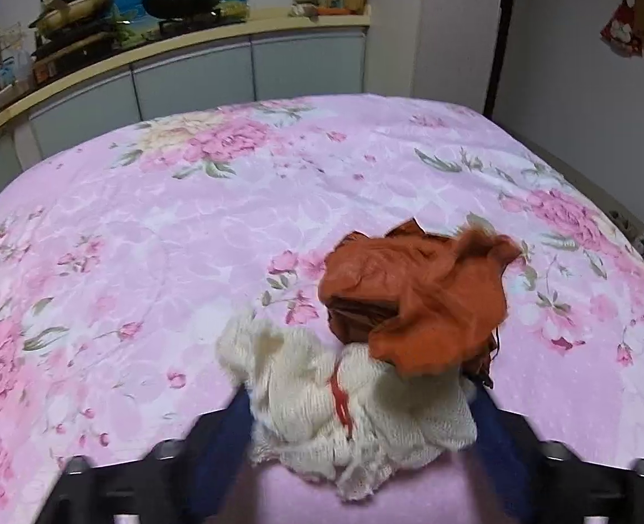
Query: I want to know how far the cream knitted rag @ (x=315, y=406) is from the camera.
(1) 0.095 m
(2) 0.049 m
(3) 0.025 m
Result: (1)
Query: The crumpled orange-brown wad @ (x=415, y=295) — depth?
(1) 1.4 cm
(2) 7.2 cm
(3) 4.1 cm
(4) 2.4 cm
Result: (2)
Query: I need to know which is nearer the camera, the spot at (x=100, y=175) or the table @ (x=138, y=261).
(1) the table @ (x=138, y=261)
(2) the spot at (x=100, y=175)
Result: (1)
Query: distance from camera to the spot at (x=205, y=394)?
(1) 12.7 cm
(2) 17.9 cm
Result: (1)
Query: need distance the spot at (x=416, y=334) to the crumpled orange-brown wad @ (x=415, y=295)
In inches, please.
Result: 0.3 in
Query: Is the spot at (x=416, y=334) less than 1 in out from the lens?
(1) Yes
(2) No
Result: (2)
